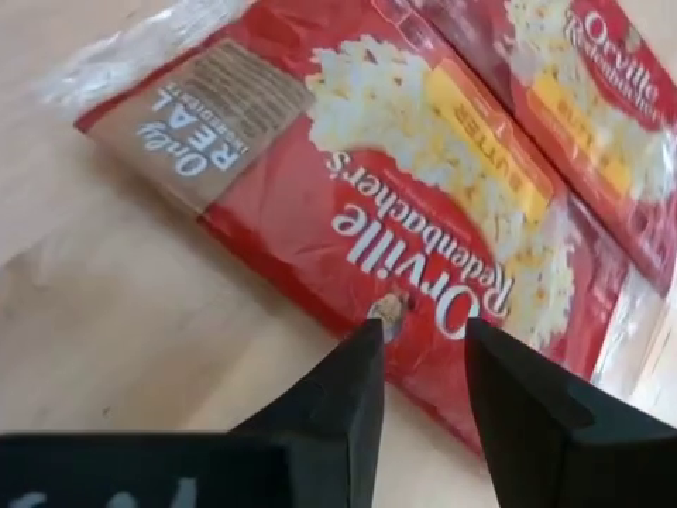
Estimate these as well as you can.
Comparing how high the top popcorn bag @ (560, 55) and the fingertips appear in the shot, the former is higher.
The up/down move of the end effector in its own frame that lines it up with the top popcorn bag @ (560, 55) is 6.7 cm up.
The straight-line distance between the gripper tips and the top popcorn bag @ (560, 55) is 13.7 cm.
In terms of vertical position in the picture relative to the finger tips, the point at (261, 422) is further down.
